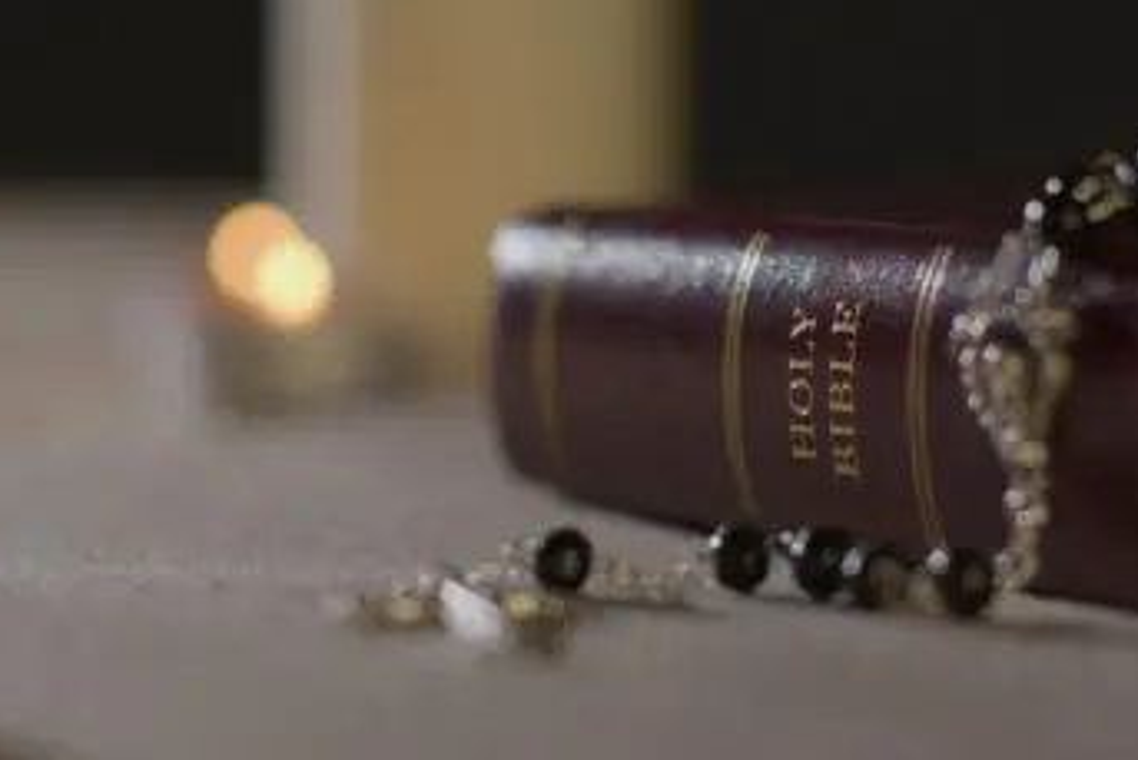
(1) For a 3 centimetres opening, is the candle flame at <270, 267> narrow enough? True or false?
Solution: True
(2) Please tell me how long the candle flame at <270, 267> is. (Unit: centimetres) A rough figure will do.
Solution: 2 centimetres
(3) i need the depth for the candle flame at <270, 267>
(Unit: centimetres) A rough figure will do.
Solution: 61 centimetres
